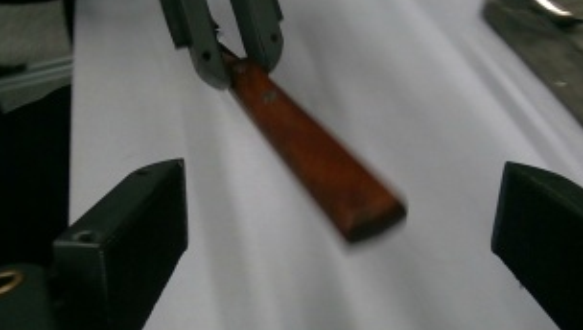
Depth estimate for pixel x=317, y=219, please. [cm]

20

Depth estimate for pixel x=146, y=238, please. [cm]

8

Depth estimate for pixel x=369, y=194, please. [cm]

10

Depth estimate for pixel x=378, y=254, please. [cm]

18

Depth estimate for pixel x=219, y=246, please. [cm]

19

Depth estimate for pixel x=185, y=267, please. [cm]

19

